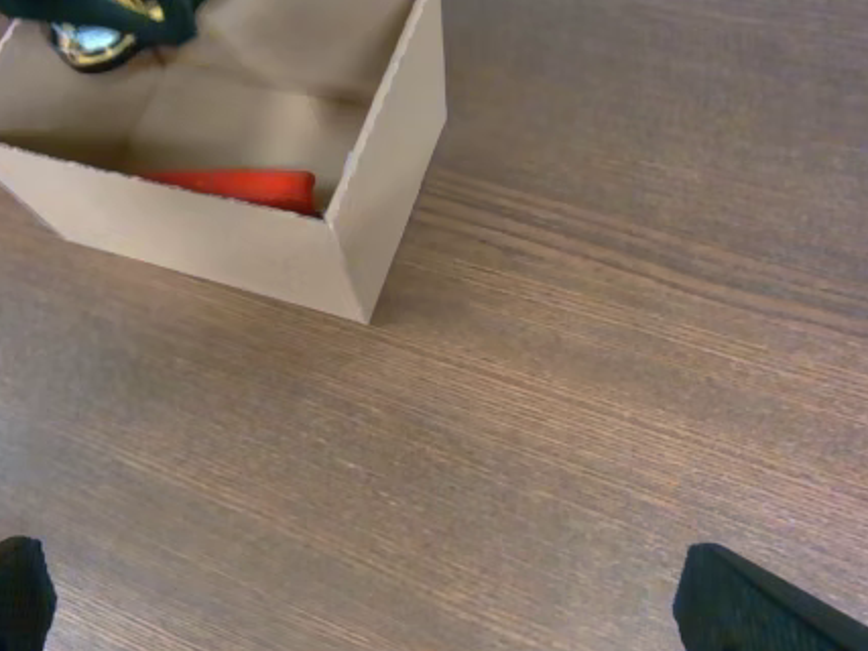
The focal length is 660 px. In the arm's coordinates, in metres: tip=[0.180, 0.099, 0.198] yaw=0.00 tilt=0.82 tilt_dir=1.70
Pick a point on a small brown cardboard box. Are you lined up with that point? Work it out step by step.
Small brown cardboard box: pixel (301, 88)
Going straight down, the gripper lands at: (433, 587)
Offset right in the image ≈ -0.071 m
Offset up in the image ≈ 0.278 m
Image right, in the arm's axes = (cos(yaw), sin(yaw)) = (cos(0.00), sin(0.00)) = (1.000, 0.000)
Image up, in the arm's axes = (-sin(yaw), cos(yaw)) = (0.000, 1.000)
Move = offset right · image right + offset up · image up = -0.071 · (1.000, 0.000) + 0.278 · (0.000, 1.000) = (-0.071, 0.278) m
New position = tip + move = (0.180, 0.099) + (-0.071, 0.278) = (0.109, 0.377) m
Length of the move = √((-0.071)² + 0.278²) = 0.287 m
Lined up (within 0.02 m)? 0.287 ≥ 0.02, so no
